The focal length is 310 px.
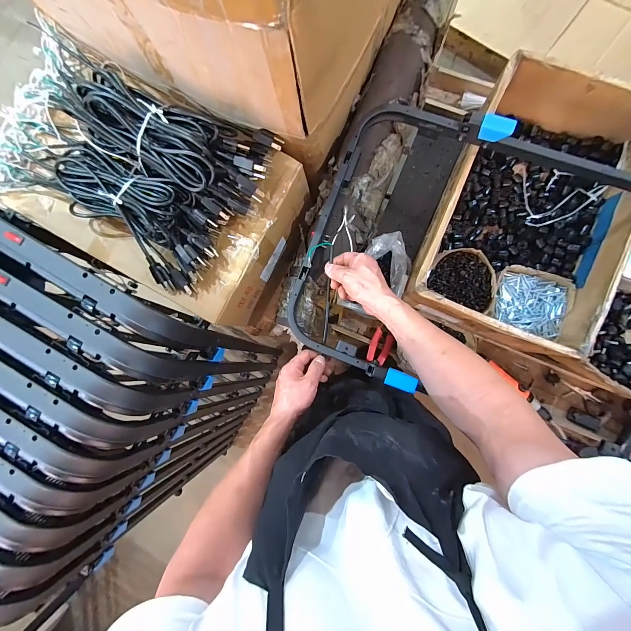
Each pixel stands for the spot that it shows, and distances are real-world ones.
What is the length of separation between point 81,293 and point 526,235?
90.3cm

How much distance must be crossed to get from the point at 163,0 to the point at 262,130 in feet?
0.65

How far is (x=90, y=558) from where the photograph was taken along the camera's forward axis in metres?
0.61

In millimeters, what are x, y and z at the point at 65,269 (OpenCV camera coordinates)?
(-371, -68, 461)

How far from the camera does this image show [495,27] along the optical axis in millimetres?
1479

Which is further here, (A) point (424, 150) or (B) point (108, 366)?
(A) point (424, 150)

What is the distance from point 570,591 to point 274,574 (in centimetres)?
21.4

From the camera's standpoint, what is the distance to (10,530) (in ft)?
1.57

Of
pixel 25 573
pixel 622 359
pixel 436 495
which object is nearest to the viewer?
pixel 436 495

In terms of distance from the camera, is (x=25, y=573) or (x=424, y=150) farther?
(x=424, y=150)

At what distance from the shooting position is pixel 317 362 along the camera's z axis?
0.58m

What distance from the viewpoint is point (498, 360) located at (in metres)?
0.82

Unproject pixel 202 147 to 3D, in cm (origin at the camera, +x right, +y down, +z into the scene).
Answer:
(-17.8, -26.4, 48.8)

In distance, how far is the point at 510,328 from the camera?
0.59m

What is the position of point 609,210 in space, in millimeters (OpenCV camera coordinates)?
(651, -233, 689)

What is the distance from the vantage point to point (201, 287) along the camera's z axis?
57.8 centimetres

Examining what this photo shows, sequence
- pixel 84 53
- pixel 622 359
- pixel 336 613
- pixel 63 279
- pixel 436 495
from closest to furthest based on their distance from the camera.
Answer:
pixel 336 613 → pixel 436 495 → pixel 63 279 → pixel 84 53 → pixel 622 359

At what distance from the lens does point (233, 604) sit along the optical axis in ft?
0.86

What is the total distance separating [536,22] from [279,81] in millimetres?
1666

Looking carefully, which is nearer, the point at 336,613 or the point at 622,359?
the point at 336,613

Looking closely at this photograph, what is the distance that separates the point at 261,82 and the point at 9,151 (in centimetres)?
54.0

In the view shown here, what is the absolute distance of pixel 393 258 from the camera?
0.67 metres

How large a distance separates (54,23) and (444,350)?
0.87 m
